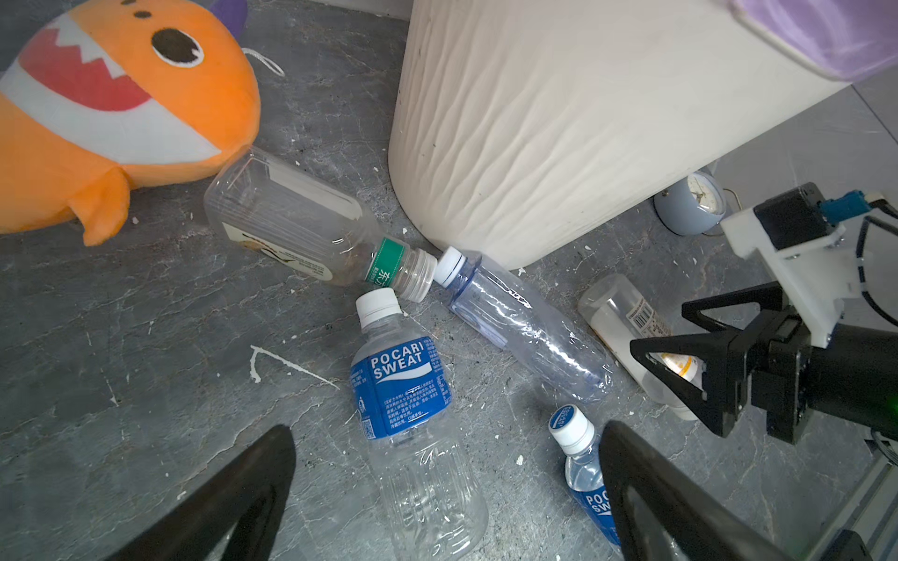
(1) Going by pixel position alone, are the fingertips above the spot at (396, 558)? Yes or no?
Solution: Yes.
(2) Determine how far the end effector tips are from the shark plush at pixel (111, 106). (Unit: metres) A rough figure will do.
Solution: 0.24 metres from the fingertips.
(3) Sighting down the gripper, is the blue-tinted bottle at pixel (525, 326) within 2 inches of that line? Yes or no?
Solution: No
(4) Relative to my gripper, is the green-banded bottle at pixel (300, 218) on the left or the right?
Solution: I'm going with left.
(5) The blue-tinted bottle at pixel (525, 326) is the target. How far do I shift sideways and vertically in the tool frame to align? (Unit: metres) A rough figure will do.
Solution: Shift 0.07 metres right and 0.07 metres down.
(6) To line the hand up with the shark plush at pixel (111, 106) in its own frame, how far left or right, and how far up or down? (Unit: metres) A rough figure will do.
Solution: It's 0.19 metres left and 0.08 metres up in the gripper's frame.
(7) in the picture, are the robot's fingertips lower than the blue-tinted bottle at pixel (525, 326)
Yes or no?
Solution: Yes.
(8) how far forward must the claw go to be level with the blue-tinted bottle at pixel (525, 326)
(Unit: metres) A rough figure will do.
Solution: 0.15 metres or so.
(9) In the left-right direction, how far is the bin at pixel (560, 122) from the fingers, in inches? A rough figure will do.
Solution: About 2 inches right, I think.
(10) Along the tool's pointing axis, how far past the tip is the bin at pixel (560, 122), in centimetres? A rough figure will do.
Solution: Looks like 11 centimetres.
